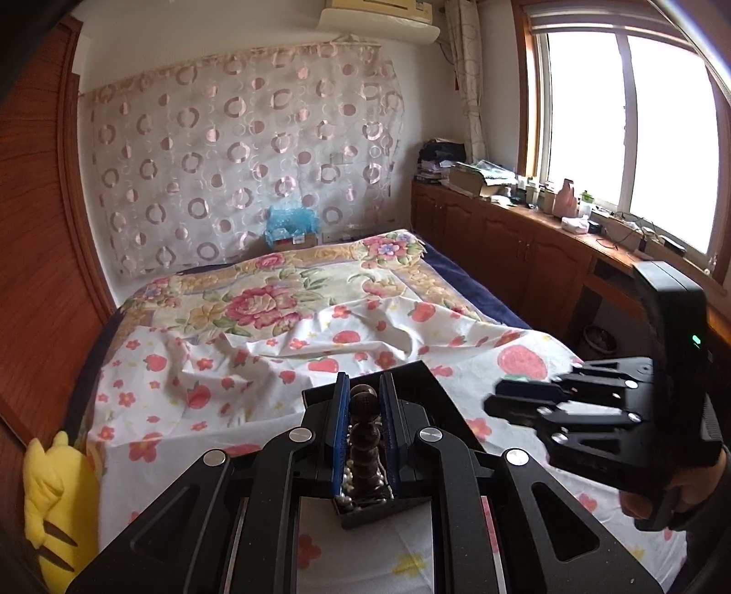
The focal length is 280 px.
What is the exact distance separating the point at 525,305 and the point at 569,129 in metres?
1.269

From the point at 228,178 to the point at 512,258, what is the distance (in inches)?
71.89

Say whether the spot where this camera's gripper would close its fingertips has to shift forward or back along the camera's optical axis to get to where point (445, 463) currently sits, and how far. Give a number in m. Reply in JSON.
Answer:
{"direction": "back", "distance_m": 0.069}

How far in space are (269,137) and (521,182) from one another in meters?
1.673

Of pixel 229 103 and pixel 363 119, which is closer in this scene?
pixel 229 103

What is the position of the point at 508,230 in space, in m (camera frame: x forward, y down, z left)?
(1.372, -0.444, -0.792)

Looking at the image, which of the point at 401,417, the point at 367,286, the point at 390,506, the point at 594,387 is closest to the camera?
the point at 401,417

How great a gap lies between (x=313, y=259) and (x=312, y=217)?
0.763 meters

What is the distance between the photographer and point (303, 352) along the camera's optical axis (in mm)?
745

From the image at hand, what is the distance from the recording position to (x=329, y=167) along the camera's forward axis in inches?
70.69

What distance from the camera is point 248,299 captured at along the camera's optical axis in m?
1.023

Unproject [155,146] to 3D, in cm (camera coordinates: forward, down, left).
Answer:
(119.7, -105.9, 136.0)

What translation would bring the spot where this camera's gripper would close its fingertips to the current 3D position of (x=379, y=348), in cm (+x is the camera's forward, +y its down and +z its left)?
(61.8, 6.6, -3.8)

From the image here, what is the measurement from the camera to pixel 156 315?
85.5cm

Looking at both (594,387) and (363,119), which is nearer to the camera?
(594,387)

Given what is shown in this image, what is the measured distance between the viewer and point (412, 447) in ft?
0.240

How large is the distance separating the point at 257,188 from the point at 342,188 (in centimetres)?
60.6

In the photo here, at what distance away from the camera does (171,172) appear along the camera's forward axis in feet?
4.412

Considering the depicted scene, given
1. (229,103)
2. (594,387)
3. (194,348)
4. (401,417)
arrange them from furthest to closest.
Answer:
(229,103) → (194,348) → (594,387) → (401,417)

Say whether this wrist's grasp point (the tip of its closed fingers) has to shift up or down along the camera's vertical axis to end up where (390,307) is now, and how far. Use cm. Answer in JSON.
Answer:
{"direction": "up", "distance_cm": 4.5}

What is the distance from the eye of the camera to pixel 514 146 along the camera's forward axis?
150.1 centimetres

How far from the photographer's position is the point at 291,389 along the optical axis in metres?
0.531

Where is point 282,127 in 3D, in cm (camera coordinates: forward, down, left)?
(152.0, -121.7, 54.9)

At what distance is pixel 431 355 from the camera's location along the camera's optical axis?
694 millimetres

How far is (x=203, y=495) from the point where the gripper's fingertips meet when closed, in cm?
9.2

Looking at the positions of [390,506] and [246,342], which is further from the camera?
[246,342]

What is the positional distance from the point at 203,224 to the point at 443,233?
169.3cm
